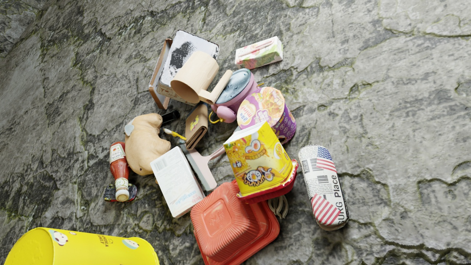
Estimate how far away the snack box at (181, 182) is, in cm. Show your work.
Opposite edges: (162, 155), (190, 210)
Real span ≈ 15.2 cm
Apparent span = √((190 − 162)² + (210 − 155)²) = 62 px
Focal length ≈ 340 px
Depth = focal length × real span / apparent span = 340 × 15.2 / 62 = 83.4 cm
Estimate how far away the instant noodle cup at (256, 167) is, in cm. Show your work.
Opposite edges: (252, 126), (272, 198)
Real span ≈ 14.3 cm
Apparent span = √((272 − 252)² + (198 − 126)²) = 75 px
Depth = focal length × real span / apparent span = 340 × 14.3 / 75 = 64.8 cm
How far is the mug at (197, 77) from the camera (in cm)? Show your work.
Opposite edges: (215, 60), (186, 101)
Real span ≈ 12.5 cm
Apparent span = √((215 − 186)² + (101 − 60)²) = 50 px
Depth = focal length × real span / apparent span = 340 × 12.5 / 50 = 85.0 cm
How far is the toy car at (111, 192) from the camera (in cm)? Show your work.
Opposite edges: (104, 193), (137, 192)
Real span ≈ 9.4 cm
Apparent span = √((137 − 104)² + (193 − 192)²) = 33 px
Depth = focal length × real span / apparent span = 340 × 9.4 / 33 = 96.8 cm
